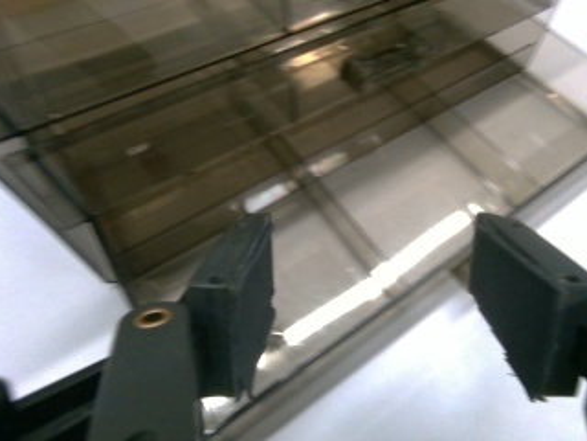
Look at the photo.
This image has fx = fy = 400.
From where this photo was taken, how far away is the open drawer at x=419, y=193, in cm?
The camera sees the open drawer at x=419, y=193 at a depth of 17.1 cm.
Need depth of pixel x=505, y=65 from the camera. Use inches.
Pixel x=505, y=65 appears at a camera distance of 7.7 in.
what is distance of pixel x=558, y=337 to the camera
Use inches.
The camera sees pixel x=558, y=337 at a depth of 2.6 in.
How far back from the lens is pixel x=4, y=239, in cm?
The camera is separated from pixel x=4, y=239 by 16.6 cm.
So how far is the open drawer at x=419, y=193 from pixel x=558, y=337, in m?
The direct distance between the open drawer at x=419, y=193 and pixel x=558, y=337 works out to 0.111 m.
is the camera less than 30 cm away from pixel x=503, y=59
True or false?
True.
